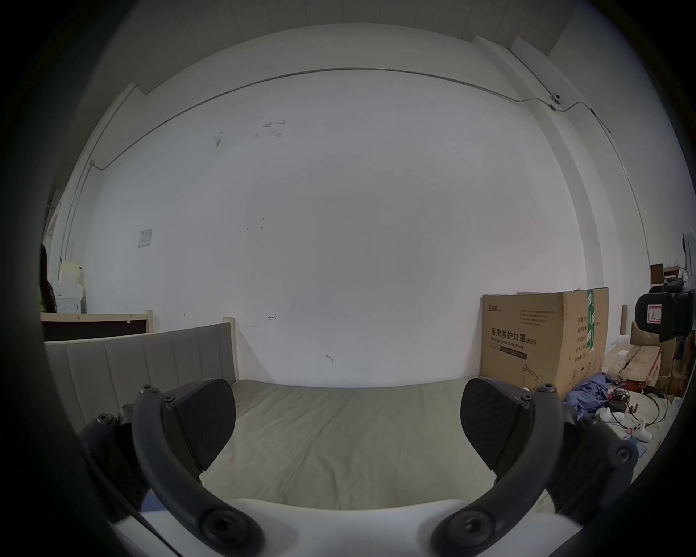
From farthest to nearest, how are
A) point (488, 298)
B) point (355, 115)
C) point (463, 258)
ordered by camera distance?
point (355, 115) → point (463, 258) → point (488, 298)

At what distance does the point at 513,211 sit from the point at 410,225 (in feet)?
2.77

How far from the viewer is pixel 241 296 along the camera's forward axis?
114.7 cm

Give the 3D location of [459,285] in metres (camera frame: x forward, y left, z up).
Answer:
(1.100, -0.657, -0.037)

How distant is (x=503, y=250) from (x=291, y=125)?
5.840 feet

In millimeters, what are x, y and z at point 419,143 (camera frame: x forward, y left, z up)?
(1199, -508, 969)

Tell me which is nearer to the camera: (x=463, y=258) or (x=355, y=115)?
(x=463, y=258)

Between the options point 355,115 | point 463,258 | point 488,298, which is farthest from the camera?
point 355,115

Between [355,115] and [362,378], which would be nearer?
[362,378]

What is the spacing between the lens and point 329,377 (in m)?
1.08

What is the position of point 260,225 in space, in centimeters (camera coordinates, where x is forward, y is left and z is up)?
(118.7, 54.9, 34.0)

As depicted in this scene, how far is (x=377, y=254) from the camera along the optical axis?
3.733 ft

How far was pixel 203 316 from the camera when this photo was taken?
1.14m

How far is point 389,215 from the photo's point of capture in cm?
115.7

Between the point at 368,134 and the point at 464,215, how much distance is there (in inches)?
33.94

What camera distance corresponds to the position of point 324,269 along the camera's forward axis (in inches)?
44.98

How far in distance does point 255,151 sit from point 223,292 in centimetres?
105.3

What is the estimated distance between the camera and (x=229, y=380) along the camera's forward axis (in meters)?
0.95

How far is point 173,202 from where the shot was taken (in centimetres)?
124.9

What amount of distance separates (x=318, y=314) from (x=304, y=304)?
0.10m

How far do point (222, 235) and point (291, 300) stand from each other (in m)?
0.66

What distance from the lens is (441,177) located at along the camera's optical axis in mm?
1168
